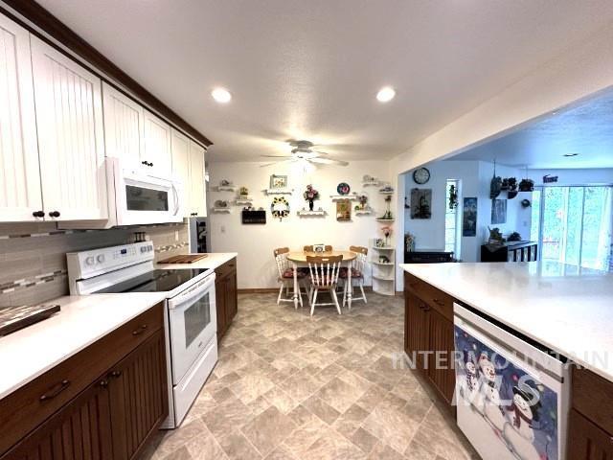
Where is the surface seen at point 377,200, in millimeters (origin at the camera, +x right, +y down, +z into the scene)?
(1252, -513, 4465)

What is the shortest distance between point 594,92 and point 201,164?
10.9ft

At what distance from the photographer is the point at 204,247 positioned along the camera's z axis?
4.52 m

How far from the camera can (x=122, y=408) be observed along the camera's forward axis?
1.24m

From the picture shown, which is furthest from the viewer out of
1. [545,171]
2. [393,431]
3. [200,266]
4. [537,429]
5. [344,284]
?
[545,171]

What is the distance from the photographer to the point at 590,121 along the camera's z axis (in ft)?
8.52

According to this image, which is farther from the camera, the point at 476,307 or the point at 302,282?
the point at 302,282

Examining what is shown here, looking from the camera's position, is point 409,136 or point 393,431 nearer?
point 393,431

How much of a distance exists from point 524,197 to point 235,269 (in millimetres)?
6139

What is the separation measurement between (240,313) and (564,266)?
3.51 m

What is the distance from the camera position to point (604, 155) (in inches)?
168

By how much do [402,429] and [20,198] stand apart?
94.0 inches

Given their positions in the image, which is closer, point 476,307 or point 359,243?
point 476,307

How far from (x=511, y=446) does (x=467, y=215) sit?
14.6 feet

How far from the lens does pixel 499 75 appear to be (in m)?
1.65

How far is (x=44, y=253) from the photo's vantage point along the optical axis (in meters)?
1.45

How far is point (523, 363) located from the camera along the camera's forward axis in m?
1.06

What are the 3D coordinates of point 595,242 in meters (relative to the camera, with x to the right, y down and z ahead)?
(6.45, 0.29, 5.69)

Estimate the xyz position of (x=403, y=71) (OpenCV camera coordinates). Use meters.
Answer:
(0.62, -1.02, 1.63)

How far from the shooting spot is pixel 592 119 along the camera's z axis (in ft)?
8.33

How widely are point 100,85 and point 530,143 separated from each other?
4722mm

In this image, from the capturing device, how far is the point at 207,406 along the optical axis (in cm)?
185

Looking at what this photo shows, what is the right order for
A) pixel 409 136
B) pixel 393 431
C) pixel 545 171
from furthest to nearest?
pixel 545 171 > pixel 409 136 > pixel 393 431
